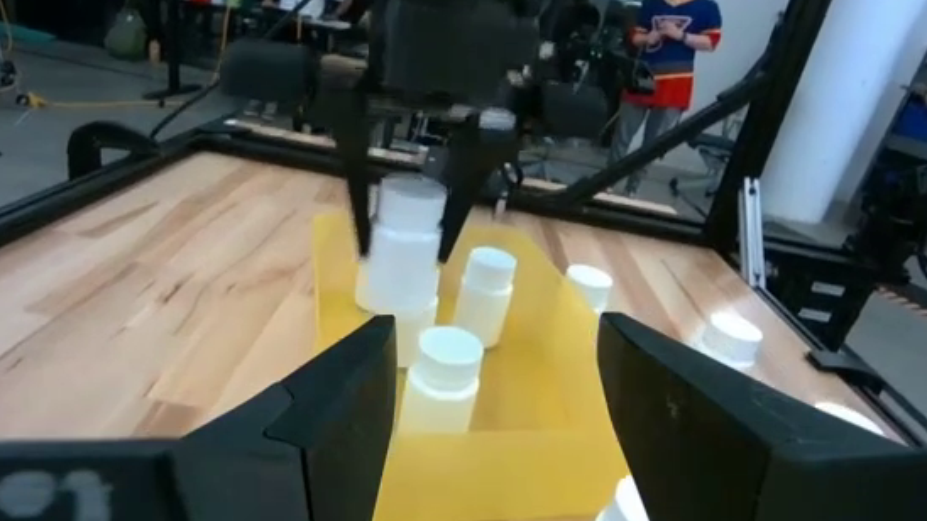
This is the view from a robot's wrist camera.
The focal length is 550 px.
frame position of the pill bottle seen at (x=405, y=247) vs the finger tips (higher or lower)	Higher
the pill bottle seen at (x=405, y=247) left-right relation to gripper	Left
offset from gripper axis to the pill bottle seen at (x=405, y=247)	Left by 3.6 centimeters / down by 4.4 centimeters
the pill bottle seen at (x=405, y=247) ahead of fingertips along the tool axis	17.3 centimeters
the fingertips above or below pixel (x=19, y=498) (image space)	Above
